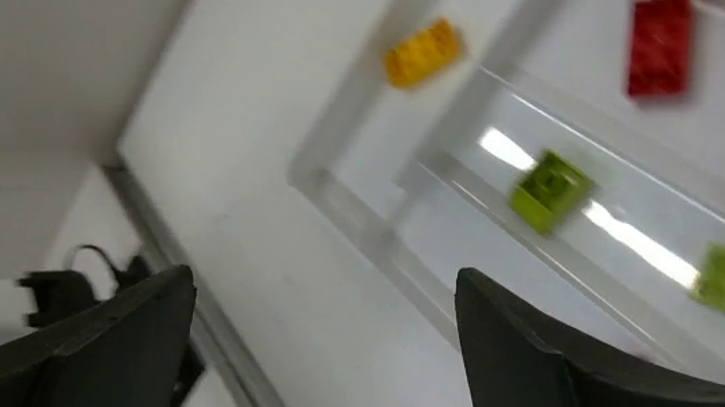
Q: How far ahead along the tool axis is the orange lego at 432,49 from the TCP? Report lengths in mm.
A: ~288 millimeters
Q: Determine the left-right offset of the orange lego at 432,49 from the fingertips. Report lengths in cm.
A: right by 7.4 centimeters
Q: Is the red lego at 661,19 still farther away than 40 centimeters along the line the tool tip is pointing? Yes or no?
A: no
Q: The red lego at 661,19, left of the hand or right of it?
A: right
